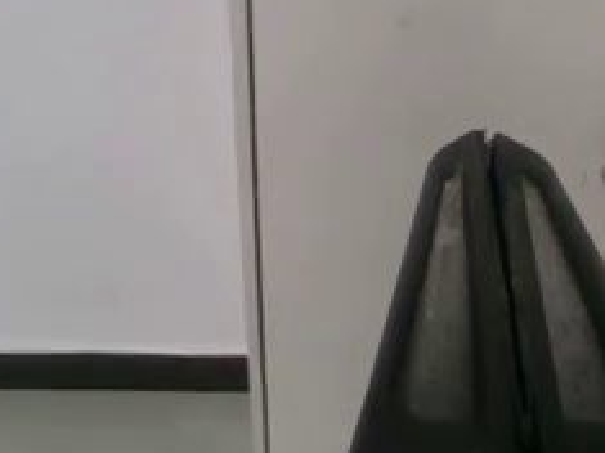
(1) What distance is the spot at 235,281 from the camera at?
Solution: Approximately 102.8 cm.
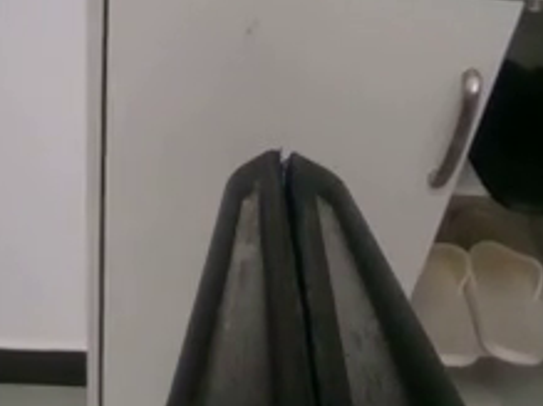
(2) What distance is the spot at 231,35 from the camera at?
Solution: Approximately 48.5 cm.
